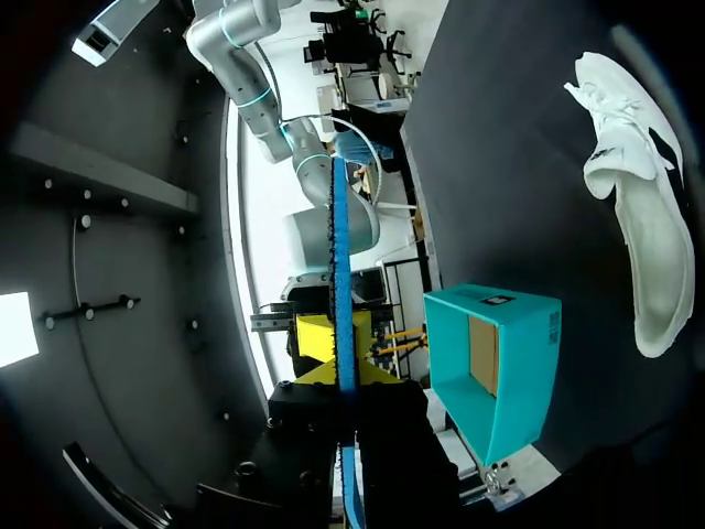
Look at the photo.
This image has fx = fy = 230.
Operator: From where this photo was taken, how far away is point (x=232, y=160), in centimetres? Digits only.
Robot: 280.4
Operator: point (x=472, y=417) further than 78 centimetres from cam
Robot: No.
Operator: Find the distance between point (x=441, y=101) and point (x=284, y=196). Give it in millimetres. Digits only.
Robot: 2902
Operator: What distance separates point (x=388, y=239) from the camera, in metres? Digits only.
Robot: 3.084
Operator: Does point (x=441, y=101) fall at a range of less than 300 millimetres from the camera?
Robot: No.
